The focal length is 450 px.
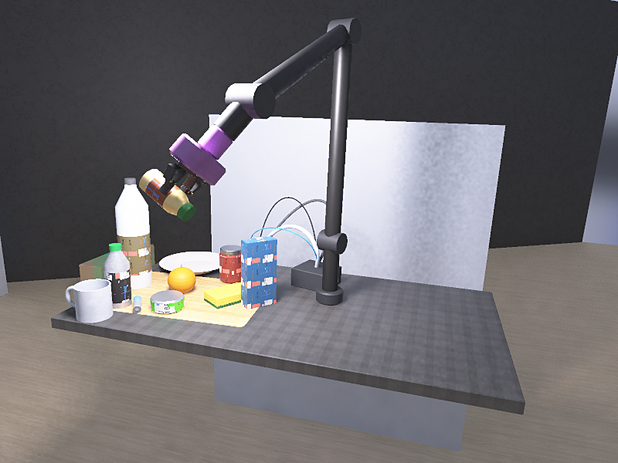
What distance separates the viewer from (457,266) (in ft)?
5.474

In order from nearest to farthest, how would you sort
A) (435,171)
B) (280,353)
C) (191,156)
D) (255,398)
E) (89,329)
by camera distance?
(191,156) < (280,353) < (89,329) < (435,171) < (255,398)

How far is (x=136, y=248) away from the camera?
127.4 cm

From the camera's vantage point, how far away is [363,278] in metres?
1.453

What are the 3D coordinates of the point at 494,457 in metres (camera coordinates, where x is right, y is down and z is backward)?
(0.739, 0.903, -1.815)

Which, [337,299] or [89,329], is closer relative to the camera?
[89,329]

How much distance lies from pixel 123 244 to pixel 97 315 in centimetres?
24.4

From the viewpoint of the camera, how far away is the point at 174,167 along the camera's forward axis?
0.709 metres

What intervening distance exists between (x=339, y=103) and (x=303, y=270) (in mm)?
493

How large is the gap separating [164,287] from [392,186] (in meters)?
0.870

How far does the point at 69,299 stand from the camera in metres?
1.128

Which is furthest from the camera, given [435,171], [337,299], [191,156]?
[435,171]

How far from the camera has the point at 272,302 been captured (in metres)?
1.227

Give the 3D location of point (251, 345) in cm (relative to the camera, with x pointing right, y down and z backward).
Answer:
(-12.8, 25.3, -100.9)

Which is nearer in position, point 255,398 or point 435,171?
point 435,171

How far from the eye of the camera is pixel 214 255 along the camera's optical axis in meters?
1.571

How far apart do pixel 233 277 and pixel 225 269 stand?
0.034m

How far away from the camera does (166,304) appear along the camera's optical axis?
1134mm

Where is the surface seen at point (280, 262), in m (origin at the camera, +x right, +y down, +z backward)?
(-0.119, 0.128, -1.858)

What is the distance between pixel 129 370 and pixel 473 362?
6.274ft

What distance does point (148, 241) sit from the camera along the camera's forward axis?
1.306m

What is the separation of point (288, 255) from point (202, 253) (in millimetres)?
388
